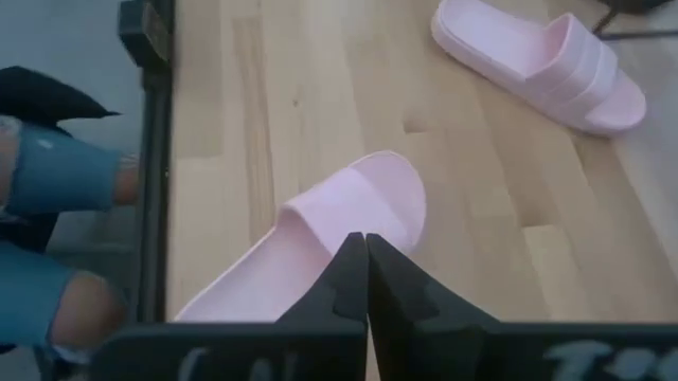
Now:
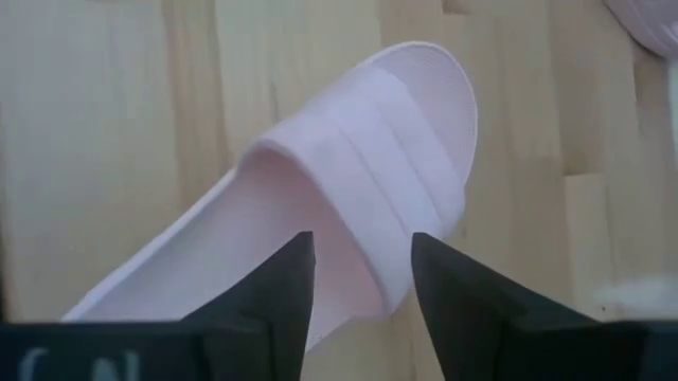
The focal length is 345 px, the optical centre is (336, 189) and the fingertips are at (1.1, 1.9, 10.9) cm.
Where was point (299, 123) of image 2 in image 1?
[305, 195]
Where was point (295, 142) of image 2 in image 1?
[301, 203]
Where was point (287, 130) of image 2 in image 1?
[299, 199]
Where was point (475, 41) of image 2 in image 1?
[431, 146]
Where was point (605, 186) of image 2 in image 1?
[566, 233]
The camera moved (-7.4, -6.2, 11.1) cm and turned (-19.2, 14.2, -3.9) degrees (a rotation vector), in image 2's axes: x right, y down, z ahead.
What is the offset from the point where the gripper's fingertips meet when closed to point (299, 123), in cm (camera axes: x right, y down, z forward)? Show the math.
In image 1: (305, 195)
Lens distortion: small
Corrected for the turn = (305, 195) rotated by (19.2, -14.2, 3.9) degrees = (214, 66)
Shift in x = 214 − 299 = -85 px
Pixels from centre = 214 − 336 = -122 px
Depth = (focal length × move right − pixels from centre × move ahead) / shift = (345 × (-7.4) − (-122) × 11.1) / (-85) = (-2553 − (-1354.2)) / (-85) = -1198.8 / (-85) = 14.1 cm
Right of the camera = (x − centre x) × depth / focal length = (299 − 336) × 14.1 / 345 = -1.5 cm
Down from the camera = (y − centre y) × depth / focal length = (123 − 189) × 14.1 / 345 = -2.7 cm
From the fingertips = (right, down, depth) − fingertips = (-1.5, -2.7, 14.1) − (1.1, 1.9, 10.9) = (-2.6, -4.6, 3.2) cm
Between the fingers? no
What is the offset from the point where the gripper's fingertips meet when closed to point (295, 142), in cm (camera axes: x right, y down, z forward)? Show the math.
In image 1: (301, 203)
Lens distortion: small
Corrected for the turn = (301, 203) rotated by (19.2, -14.2, 3.9) degrees = (209, 75)
Shift in x = 209 − 295 = -86 px
Pixels from centre = 209 − 336 = -127 px
Depth = (focal length × move right − pixels from centre × move ahead) / shift = (345 × (-7.4) − (-127) × 11.1) / (-86) = (-2553 − (-1409.7)) / (-86) = -1143.3 / (-86) = 13.3 cm
Right of the camera = (x − centre x) × depth / focal length = (295 − 336) × 13.3 / 345 = -1.6 cm
Down from the camera = (y − centre y) × depth / focal length = (142 − 189) × 13.3 / 345 = -1.8 cm
From the fingertips = (right, down, depth) − fingertips = (-1.6, -1.8, 13.3) − (1.1, 1.9, 10.9) = (-2.7, -3.7, 2.4) cm
Between the fingers? no
